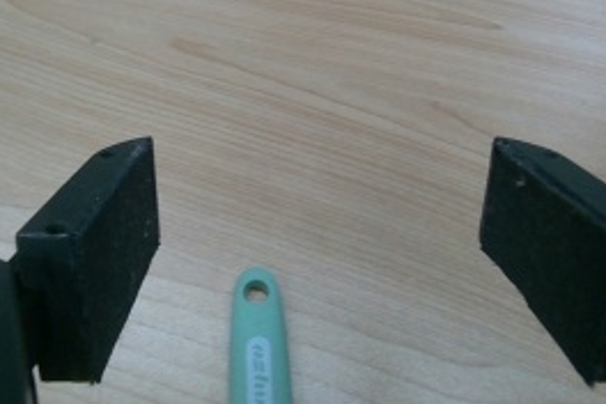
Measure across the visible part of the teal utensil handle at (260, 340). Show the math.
Real size ~ 1.6 cm
Opposite edges: (230, 340), (285, 340)
Size in the image = 285 - 230 = 55 px
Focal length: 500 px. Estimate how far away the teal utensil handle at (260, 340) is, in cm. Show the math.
Distance = focal length * real size / size in the image = 500 * 1.6 / 55 = 14.5 cm
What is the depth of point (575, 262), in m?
0.076
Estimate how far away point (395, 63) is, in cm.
22.3
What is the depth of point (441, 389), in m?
0.150
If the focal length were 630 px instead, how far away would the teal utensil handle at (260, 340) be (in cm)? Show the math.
Distance = focal length * real size / size in the image = 630 * 1.6 / 55 = 18.3 cm
